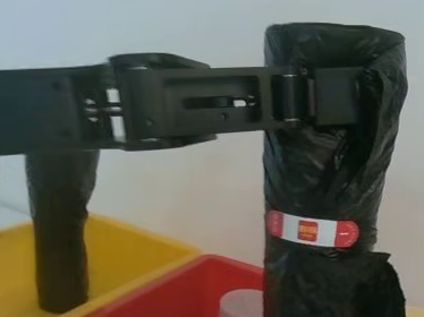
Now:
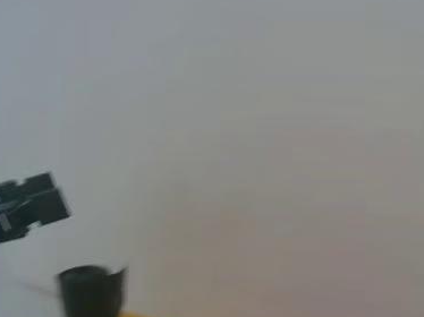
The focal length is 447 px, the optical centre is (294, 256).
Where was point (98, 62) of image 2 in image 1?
out of view
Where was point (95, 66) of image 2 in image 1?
out of view
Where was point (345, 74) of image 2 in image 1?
out of view
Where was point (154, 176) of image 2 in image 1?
hidden
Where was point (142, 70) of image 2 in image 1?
out of view
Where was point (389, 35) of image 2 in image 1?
out of view
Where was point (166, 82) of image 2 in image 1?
out of view
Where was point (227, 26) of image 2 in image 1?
out of view
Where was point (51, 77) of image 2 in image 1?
out of view
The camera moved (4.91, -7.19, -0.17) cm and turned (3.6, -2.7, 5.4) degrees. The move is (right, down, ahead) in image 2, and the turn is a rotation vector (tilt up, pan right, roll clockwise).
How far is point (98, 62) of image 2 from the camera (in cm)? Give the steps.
Same point in image 1: out of view, so can't triangulate
Depth: about 51.1 cm
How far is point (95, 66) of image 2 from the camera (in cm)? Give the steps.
Same point in image 1: out of view, so can't triangulate
Depth: about 51.1 cm
